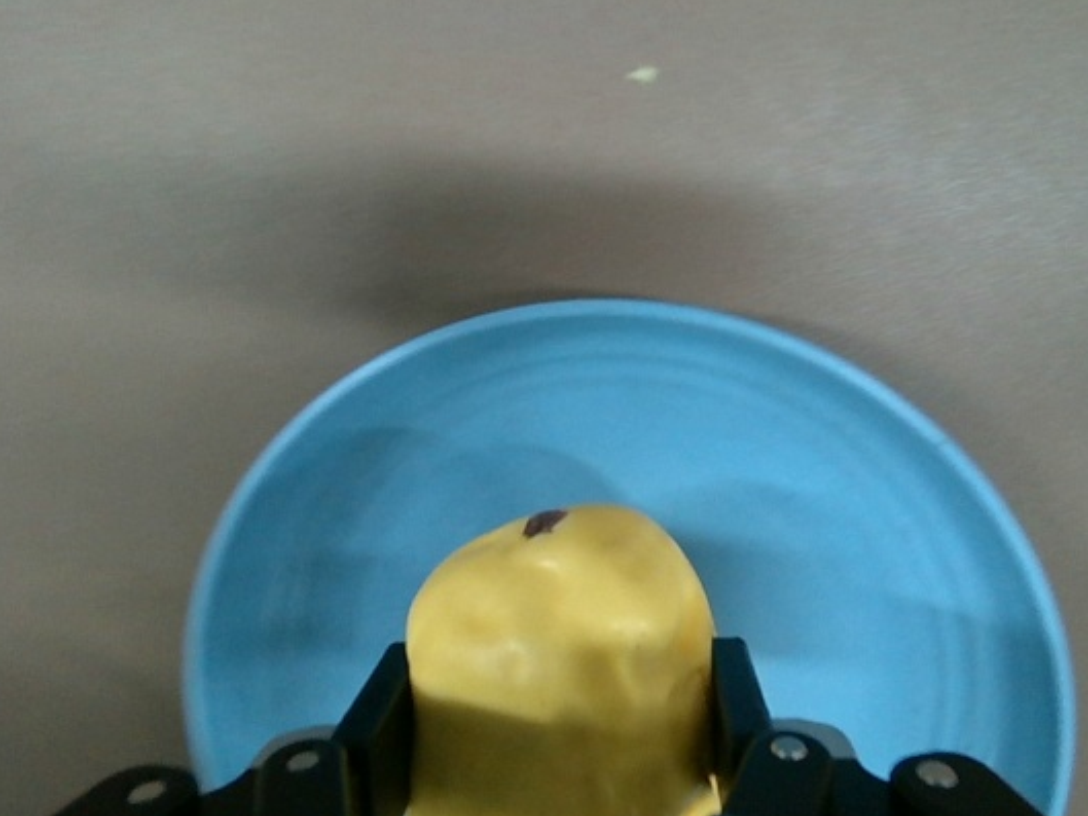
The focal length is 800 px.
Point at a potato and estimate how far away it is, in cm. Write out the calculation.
Position in the image: (558, 697)
Opposite edges: (414, 692), (708, 692)
Size in the image = 708 - 414 = 294 px
True size ≈ 4.9 cm
Distance = focal length · true size / size in the image = 800 · 4.9 / 294 = 13.3 cm
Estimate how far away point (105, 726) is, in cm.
21.8
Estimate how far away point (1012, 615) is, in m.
0.168
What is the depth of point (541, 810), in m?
0.125
